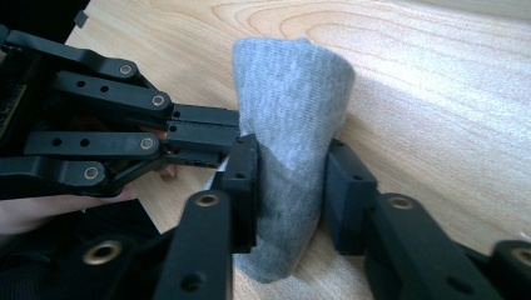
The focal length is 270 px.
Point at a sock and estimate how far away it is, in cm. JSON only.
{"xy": [294, 106], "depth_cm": 7.5}
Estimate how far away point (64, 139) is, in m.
0.102
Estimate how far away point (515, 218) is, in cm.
7.6
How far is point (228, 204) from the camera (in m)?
0.067
